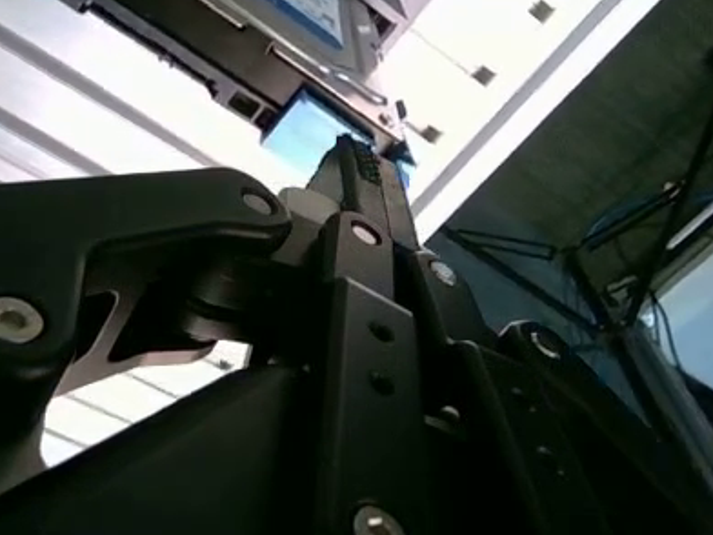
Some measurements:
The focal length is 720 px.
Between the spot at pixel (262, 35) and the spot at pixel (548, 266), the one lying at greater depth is the spot at pixel (548, 266).
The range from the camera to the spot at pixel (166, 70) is 34.1 cm.
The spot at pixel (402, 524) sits 7.1 cm from the camera.
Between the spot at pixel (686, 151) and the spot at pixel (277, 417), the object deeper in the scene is the spot at pixel (686, 151).
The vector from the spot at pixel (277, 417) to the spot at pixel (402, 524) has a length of 2.1 cm.
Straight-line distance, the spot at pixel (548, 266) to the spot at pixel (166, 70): 111.6 cm.
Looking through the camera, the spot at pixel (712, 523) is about 10.0 cm away.
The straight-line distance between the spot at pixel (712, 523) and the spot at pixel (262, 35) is 14.4 cm.
